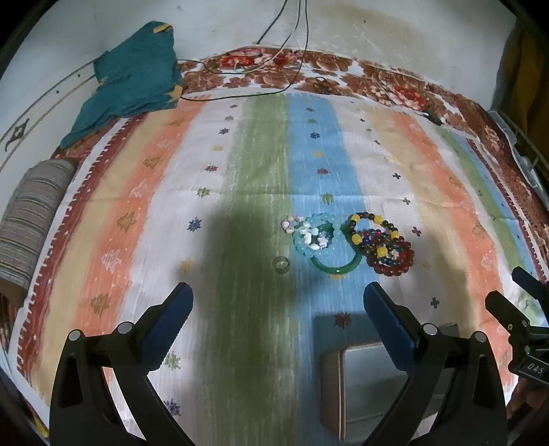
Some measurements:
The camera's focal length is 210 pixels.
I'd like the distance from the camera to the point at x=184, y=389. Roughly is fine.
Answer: 15 cm.
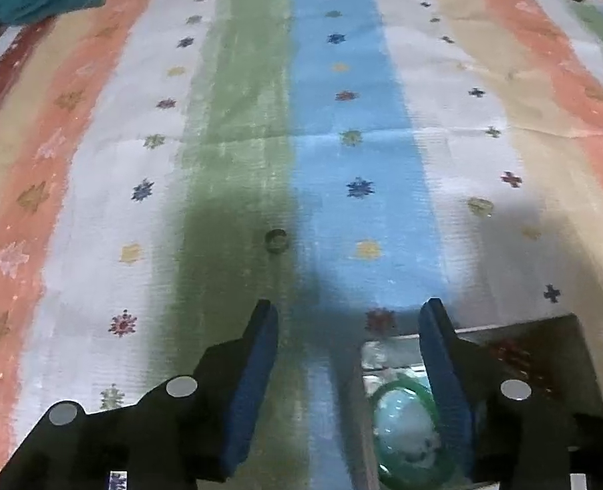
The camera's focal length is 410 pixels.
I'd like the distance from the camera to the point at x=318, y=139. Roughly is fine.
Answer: 37 cm.
